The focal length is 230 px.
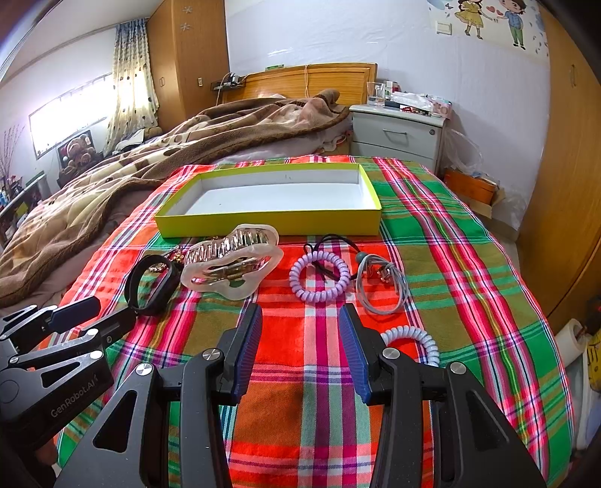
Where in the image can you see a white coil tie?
(413,340)

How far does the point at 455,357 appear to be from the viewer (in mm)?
132

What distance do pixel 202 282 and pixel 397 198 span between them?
28.3 cm

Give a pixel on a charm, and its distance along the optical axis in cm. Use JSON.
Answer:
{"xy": [383, 282], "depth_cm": 19.8}

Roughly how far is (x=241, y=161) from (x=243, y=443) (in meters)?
0.665

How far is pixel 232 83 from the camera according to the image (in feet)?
4.989

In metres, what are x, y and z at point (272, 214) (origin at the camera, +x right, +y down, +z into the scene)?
(-0.027, -0.039, 0.239)

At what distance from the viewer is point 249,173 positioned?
0.362 metres

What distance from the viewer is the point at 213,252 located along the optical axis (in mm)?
180

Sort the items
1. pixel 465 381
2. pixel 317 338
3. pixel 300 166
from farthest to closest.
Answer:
pixel 300 166, pixel 317 338, pixel 465 381

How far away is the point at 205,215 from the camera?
243mm

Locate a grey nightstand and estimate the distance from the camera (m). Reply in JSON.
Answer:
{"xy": [398, 137], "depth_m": 0.788}

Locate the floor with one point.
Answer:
(510, 249)

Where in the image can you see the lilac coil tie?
(319, 276)

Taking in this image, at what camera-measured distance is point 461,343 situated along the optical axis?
0.140 m

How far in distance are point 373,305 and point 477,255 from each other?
0.156 meters

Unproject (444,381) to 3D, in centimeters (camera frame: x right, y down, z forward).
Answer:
(5.2, 4.6, 6.1)

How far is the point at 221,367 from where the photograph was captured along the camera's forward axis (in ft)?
0.241

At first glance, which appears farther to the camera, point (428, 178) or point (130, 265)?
point (428, 178)

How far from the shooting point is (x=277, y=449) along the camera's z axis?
9.8 cm

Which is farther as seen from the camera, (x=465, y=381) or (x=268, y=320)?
(x=268, y=320)

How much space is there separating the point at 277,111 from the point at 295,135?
0.486 metres
